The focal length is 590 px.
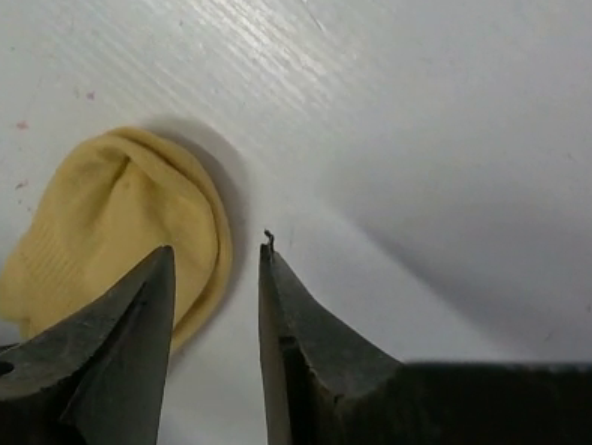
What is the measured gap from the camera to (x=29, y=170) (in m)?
0.23

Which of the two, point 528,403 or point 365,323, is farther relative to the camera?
point 365,323

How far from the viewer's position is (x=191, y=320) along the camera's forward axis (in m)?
0.21

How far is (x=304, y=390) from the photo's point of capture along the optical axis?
69 millimetres

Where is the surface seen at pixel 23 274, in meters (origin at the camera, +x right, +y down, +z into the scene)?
(-0.112, 0.021, 0.234)

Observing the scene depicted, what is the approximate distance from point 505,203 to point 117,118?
0.13m

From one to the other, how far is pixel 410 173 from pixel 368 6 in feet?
0.15

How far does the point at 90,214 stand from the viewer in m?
0.21

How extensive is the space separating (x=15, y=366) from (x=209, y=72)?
0.414 ft

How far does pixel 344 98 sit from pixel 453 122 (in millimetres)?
30

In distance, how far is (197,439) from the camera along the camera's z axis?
250 millimetres

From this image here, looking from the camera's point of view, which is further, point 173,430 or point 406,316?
point 173,430

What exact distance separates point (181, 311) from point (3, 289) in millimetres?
91

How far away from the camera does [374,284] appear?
0.19 m

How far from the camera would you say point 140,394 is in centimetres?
10.0

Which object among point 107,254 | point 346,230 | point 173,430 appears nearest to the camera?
point 346,230

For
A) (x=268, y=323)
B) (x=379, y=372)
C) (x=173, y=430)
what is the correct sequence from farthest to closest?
(x=173, y=430) > (x=268, y=323) > (x=379, y=372)

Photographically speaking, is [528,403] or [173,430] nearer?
[528,403]

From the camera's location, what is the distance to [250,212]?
19.6 cm

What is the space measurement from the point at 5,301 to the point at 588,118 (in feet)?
0.74

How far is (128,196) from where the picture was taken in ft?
0.66

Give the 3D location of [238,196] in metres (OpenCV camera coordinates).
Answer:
(-0.019, -0.009, 0.195)

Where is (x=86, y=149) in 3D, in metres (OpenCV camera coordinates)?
(-0.073, -0.025, 0.199)
